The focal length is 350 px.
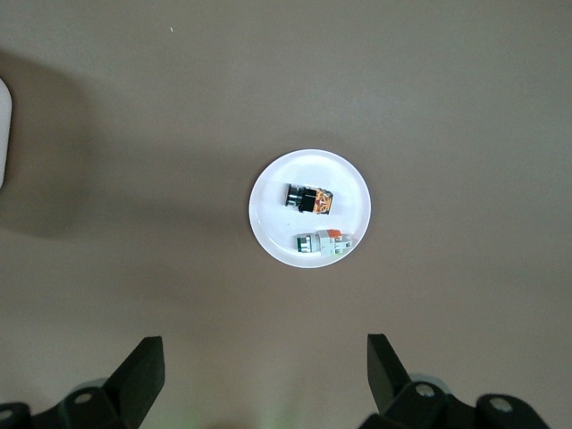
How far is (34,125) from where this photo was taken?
1.646ft

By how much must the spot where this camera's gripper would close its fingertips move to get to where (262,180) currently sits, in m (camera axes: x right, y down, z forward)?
(-0.028, -0.112, 0.357)

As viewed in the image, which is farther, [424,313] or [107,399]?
[424,313]

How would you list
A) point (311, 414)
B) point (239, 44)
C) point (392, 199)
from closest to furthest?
point (239, 44) < point (392, 199) < point (311, 414)

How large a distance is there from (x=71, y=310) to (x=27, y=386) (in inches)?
7.02

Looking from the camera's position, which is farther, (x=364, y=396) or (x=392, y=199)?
(x=364, y=396)

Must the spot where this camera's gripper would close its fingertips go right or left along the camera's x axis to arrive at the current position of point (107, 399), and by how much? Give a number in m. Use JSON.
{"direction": "left", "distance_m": 0.045}

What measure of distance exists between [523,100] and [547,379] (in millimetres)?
499

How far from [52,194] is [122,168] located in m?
0.12

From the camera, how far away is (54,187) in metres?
0.52

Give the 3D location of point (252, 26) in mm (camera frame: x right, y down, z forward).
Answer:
(-49, -263, 477)

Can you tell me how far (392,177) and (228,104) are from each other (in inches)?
10.63

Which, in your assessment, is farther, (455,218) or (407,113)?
(455,218)

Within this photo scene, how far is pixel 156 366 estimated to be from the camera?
0.14 meters

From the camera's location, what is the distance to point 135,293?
0.57m

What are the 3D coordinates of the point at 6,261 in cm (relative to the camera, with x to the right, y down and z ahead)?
(-45.2, 7.3, 55.0)

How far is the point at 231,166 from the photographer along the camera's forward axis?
0.52 m

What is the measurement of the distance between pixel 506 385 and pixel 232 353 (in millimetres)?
501

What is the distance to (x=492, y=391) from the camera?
0.63 meters

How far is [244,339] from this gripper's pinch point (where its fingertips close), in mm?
460

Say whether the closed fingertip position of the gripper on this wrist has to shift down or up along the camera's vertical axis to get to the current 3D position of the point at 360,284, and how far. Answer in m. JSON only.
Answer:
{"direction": "down", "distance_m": 0.054}

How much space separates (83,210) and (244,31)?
36.1cm

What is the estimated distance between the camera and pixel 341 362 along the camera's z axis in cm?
60.8

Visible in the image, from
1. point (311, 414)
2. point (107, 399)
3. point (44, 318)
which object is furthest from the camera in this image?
point (311, 414)

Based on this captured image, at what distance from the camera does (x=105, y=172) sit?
521mm

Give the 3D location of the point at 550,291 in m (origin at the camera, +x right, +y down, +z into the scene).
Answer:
(0.446, 0.129, 0.583)

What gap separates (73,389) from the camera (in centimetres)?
61.1
